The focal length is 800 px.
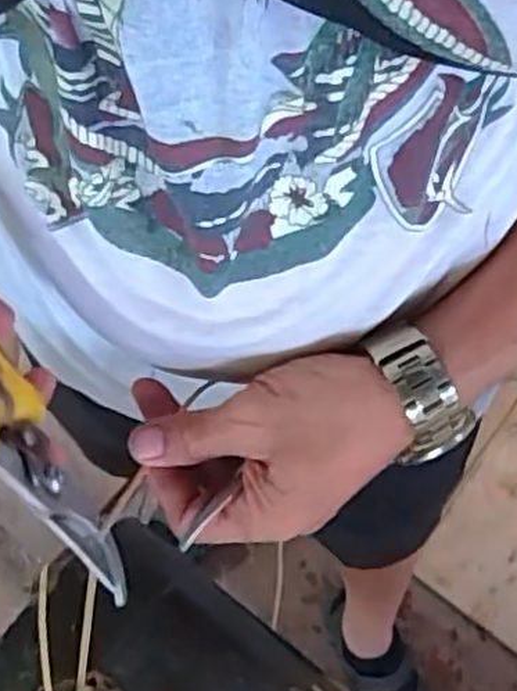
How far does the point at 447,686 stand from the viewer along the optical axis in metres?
1.169

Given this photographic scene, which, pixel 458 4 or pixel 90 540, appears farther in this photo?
pixel 90 540

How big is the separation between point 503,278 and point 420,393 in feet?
0.207

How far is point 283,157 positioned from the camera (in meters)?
0.283

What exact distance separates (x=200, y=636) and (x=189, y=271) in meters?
0.184

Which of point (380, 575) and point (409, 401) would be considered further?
point (380, 575)

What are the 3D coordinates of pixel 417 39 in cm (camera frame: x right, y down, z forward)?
(4.4, -8.4, 21.7)

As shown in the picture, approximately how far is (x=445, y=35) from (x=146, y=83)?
8.9cm

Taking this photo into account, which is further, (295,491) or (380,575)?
(380,575)

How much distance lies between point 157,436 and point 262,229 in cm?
12.0

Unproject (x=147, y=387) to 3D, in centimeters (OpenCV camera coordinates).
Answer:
(-5.4, 2.1, 39.7)

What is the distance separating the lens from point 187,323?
0.337 meters

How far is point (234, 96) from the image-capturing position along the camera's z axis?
0.251m

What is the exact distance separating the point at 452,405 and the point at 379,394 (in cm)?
3.1

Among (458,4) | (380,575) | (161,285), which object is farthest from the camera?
(380,575)

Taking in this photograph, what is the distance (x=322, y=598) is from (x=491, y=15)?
1104mm

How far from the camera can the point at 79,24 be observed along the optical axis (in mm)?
245

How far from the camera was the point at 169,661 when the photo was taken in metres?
0.379

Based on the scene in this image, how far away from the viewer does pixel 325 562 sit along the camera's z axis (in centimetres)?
123.3

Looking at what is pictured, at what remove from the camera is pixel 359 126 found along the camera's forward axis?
0.889ft

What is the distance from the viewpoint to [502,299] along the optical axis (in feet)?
1.108

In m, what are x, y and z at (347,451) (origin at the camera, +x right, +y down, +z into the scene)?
(0.038, 0.045, 0.341)

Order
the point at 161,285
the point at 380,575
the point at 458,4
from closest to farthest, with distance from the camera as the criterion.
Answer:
the point at 458,4
the point at 161,285
the point at 380,575
